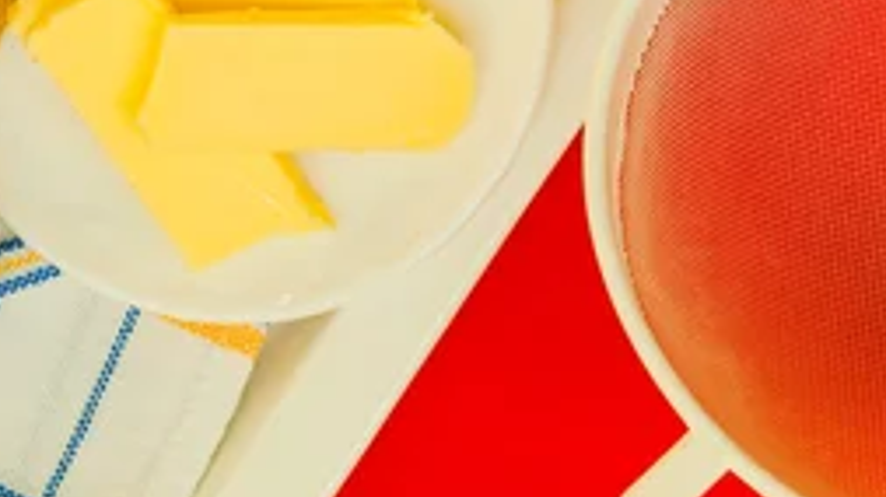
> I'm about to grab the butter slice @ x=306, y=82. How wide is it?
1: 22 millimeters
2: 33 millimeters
2
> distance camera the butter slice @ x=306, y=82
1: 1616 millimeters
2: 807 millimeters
2
